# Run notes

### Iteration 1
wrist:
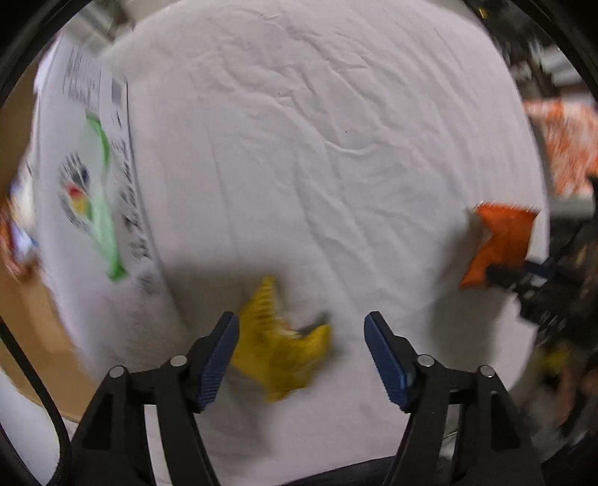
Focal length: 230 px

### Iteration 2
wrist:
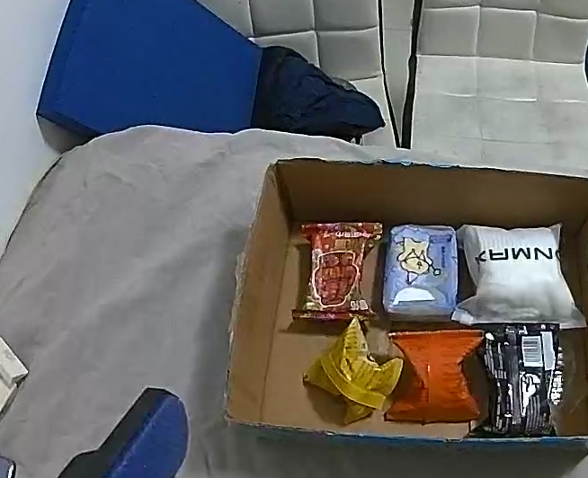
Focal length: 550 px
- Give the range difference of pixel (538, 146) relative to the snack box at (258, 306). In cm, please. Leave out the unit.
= 48.8
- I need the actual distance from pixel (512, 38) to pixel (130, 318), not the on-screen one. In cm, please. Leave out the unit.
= 98.0
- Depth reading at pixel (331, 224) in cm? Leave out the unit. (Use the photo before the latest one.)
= 15.0
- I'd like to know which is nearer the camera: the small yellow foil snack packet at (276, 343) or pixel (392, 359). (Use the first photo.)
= pixel (392, 359)
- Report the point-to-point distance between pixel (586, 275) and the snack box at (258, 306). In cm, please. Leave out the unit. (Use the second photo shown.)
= 33.2
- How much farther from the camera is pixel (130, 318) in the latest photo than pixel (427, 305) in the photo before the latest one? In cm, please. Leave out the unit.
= 39.7
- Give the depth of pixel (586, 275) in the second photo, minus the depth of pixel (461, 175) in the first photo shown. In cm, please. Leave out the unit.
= 35.6
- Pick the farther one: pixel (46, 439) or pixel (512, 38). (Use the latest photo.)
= pixel (512, 38)
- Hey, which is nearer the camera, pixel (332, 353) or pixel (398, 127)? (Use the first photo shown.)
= pixel (398, 127)
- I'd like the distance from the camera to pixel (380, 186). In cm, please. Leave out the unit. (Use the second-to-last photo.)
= 14.9
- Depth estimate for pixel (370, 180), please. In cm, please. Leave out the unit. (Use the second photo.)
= 53.1
